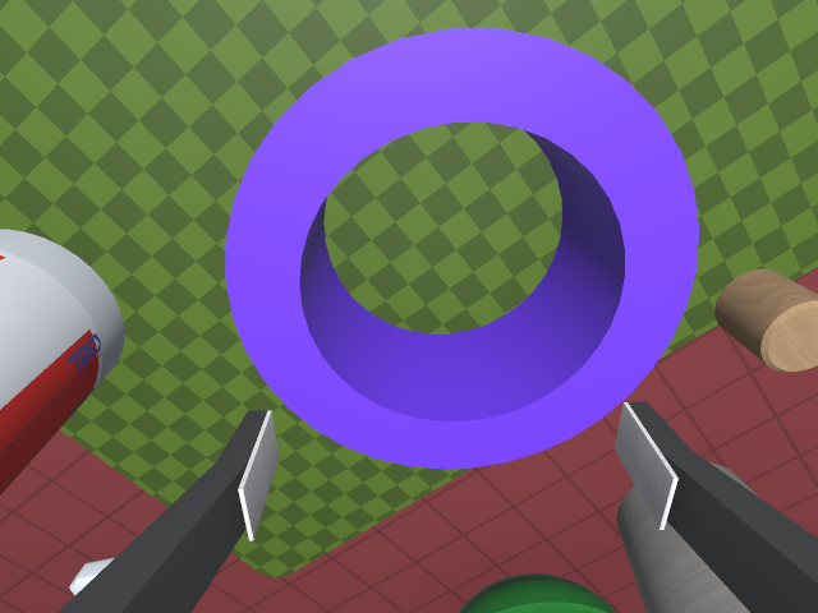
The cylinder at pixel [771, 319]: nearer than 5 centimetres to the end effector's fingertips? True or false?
false
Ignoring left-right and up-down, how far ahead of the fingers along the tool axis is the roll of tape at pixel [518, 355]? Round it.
3 centimetres
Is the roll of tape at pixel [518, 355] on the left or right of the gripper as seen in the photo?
right
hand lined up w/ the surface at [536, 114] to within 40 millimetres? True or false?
false
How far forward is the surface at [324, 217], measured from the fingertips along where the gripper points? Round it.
5 centimetres
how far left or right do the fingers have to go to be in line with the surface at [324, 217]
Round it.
left: 4 centimetres
